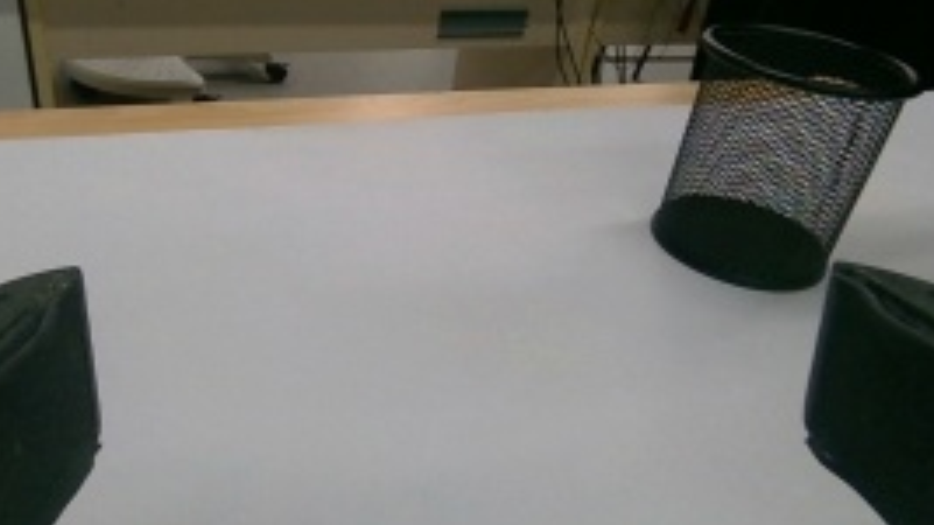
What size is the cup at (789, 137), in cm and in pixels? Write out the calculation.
Actual size ≈ 12.5 cm
Edge pixels: (750, 284), (817, 34)
Apparent size = √((817 - 750)² + (284 - 34)²) = 259 px
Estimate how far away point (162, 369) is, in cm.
26.4
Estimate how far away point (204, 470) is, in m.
0.228
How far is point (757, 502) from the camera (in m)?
0.236
